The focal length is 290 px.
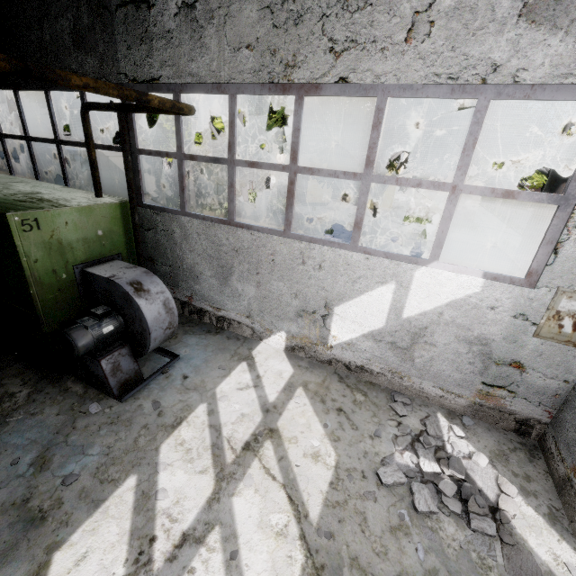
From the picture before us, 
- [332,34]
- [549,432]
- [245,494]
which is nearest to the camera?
[245,494]

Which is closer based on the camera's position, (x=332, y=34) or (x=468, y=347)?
(x=332, y=34)

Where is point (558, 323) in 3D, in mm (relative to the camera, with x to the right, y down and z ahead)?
(3954, 520, 4211)

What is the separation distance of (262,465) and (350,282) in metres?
3.30

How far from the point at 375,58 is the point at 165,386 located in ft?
20.5

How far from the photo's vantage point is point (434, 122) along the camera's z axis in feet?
25.7

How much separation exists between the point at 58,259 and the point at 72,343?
1420 mm

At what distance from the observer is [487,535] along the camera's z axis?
3.56 m

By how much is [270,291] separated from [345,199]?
89.5 feet

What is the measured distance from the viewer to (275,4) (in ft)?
14.2

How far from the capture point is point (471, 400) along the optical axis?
204 inches

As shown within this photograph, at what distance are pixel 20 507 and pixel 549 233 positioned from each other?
24.8 ft

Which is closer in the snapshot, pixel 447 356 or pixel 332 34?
pixel 332 34

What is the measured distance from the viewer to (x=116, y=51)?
5734mm

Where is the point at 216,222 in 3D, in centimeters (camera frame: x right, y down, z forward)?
(-154, -141, 621)

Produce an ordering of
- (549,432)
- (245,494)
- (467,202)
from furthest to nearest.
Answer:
(467,202)
(549,432)
(245,494)

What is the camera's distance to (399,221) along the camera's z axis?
23703 millimetres

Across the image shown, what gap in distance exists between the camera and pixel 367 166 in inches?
181

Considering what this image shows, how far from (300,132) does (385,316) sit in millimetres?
3551

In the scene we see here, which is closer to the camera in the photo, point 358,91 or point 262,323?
point 358,91

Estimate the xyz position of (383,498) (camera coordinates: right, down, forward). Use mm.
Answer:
(1290, 2828, 3875)

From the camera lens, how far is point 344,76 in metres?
4.27

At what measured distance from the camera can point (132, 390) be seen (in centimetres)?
505
